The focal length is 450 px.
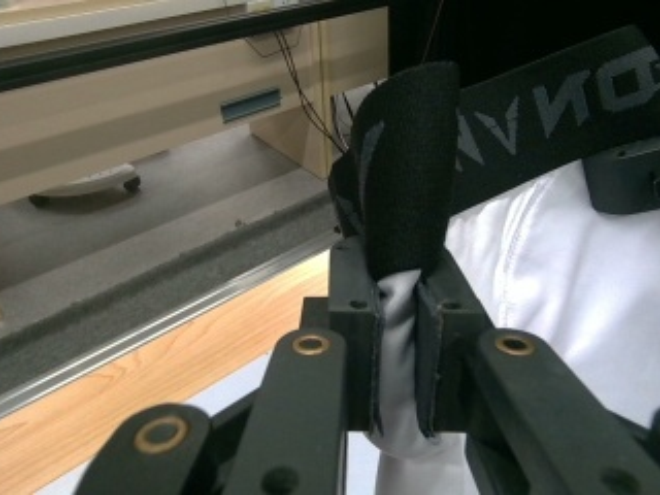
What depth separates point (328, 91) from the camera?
5.128 ft

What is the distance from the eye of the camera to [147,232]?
1.55 m

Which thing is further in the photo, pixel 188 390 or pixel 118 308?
pixel 118 308

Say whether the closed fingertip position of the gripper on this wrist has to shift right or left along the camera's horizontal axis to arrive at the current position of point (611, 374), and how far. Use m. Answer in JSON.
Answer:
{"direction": "right", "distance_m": 0.069}

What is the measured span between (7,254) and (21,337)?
0.41 metres

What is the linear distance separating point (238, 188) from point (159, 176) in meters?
0.35

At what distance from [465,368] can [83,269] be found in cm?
156.7

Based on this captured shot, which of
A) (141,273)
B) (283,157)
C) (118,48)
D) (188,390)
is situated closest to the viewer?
(188,390)

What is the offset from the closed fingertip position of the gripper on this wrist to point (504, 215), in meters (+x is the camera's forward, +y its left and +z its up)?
(0.025, -0.042, 0.017)

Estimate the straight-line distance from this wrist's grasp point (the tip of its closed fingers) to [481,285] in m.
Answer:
0.04

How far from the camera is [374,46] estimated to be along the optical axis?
5.177ft

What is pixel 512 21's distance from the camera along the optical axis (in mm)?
1116

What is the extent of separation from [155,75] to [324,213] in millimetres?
686

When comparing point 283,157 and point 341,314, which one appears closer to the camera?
point 341,314

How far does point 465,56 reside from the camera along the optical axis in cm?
125.9

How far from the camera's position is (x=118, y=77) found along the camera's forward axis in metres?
1.16

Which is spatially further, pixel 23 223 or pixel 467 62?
pixel 23 223

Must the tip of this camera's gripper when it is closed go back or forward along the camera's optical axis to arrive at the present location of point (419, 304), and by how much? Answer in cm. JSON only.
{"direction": "back", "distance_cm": 2.5}

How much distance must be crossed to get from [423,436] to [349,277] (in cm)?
3.4

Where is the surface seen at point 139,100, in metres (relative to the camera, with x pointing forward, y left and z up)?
(1.221, 0.517, 0.400)

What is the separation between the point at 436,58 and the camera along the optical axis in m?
1.33

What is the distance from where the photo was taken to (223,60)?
1297 millimetres

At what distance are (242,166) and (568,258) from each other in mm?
1819

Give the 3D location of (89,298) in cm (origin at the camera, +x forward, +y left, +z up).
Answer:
(132.5, 70.4, -14.8)

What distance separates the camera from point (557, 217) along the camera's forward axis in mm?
140

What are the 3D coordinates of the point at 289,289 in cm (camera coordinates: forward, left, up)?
(47.8, 4.2, -4.5)

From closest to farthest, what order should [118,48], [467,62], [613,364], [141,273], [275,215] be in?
[613,364] → [118,48] → [467,62] → [141,273] → [275,215]
